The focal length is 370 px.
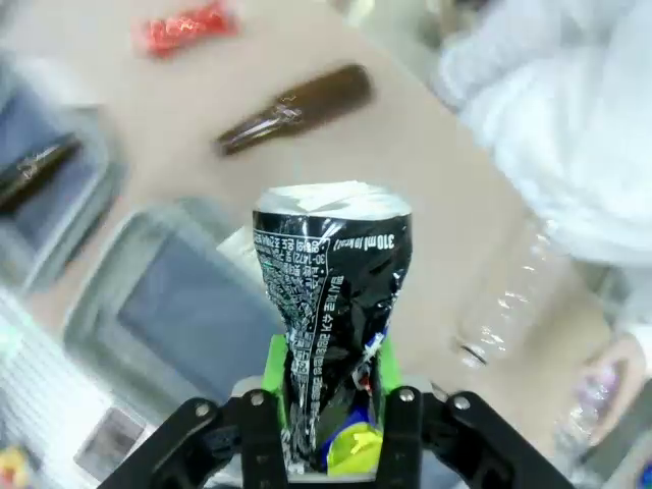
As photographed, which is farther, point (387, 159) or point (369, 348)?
point (387, 159)

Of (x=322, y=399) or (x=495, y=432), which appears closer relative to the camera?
(x=495, y=432)

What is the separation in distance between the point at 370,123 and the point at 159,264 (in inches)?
12.13

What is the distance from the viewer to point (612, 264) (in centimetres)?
45.1

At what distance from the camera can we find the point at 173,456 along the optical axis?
8.3 cm

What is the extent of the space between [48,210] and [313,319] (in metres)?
0.450

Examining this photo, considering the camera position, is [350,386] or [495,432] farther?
[350,386]

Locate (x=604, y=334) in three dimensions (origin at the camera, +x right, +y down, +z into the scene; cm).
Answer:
(52.1, 15.6, 53.8)

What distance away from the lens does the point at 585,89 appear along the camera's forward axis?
1.030ft

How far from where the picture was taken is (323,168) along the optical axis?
433mm

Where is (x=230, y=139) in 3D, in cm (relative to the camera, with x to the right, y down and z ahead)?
(-10.5, -12.4, 38.4)

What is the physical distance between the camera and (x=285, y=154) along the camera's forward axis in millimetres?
425

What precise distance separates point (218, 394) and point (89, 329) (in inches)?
7.30

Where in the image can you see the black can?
[332,275]

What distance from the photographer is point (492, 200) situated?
47.2cm

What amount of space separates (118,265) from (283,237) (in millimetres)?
358

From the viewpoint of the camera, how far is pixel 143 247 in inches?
15.19

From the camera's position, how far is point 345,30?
1.381ft
